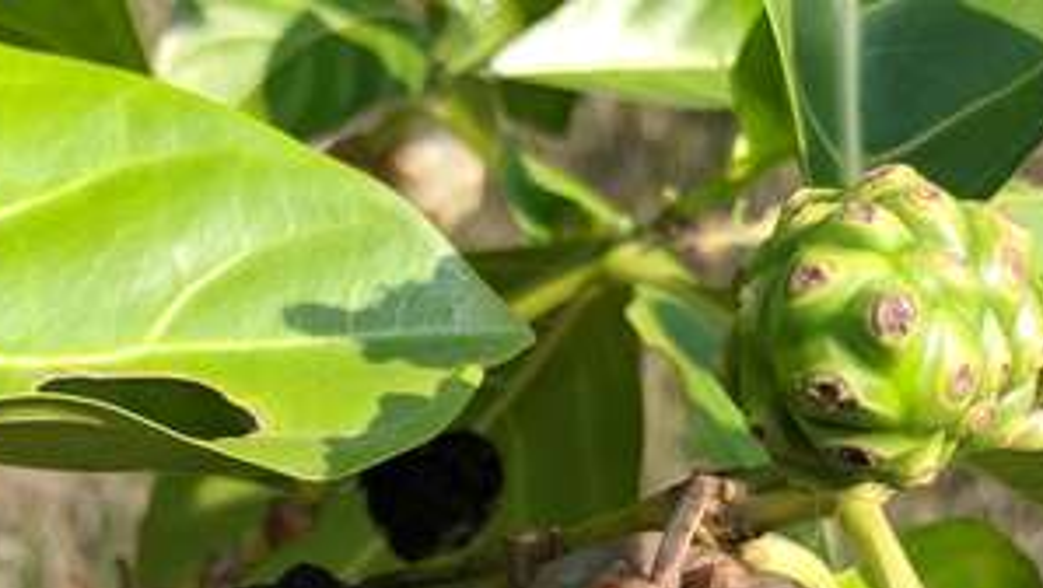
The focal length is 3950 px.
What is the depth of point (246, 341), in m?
0.585
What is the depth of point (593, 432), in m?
0.759
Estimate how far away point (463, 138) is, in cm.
74.6
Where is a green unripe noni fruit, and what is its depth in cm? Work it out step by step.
Position in the image: (887, 330)
Edge pixels: (750, 418), (1030, 243)
Size in the image = sqrt((1030 - 750)^2 + (418 - 243)^2) = 330 px
Actual size ≈ 4.4 cm
Depth = focal length * actual size / size in the image = 3950 * 4.4 / 330 = 52.7 cm
